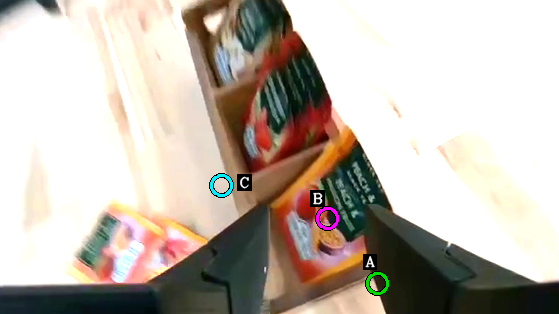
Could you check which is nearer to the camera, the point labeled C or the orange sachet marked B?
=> orange sachet marked B
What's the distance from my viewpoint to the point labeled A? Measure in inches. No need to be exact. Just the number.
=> 4
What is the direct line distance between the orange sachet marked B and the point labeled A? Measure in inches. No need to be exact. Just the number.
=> 4
